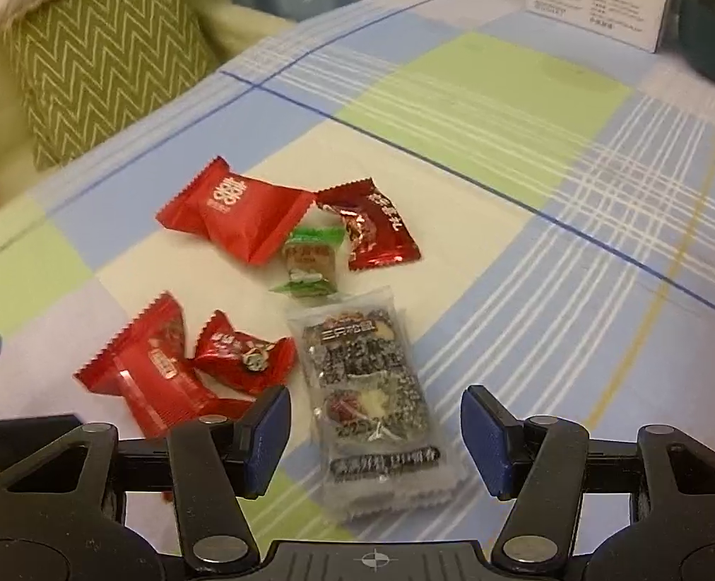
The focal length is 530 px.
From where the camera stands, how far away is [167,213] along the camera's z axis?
254 millimetres

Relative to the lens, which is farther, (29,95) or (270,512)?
(29,95)

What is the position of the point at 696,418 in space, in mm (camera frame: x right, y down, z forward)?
(134, 53, 176)

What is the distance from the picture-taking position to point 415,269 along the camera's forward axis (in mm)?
239

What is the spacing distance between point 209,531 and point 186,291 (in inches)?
7.50

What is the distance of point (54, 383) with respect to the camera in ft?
0.69

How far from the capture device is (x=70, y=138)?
2.803ft

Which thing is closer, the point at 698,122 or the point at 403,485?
the point at 403,485

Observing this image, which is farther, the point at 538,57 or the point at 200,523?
the point at 538,57

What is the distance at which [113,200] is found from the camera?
11.49 inches

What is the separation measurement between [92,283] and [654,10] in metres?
0.47

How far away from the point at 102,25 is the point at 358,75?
0.72 m

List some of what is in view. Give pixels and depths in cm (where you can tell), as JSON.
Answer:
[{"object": "small red candy", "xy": [242, 354], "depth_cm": 19.8}, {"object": "small green candy", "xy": [311, 262], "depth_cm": 22.9}, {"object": "big red packet", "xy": [228, 216], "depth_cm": 24.0}, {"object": "dark red packet", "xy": [373, 230], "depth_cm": 24.2}, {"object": "clear grey packet", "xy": [369, 403]}]

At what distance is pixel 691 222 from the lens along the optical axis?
0.797ft

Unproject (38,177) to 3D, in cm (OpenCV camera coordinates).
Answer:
(-64.0, -21.8, 90.4)

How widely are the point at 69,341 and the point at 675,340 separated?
0.28 m

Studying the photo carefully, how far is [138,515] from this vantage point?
16.4cm

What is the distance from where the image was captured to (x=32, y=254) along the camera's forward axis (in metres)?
0.27
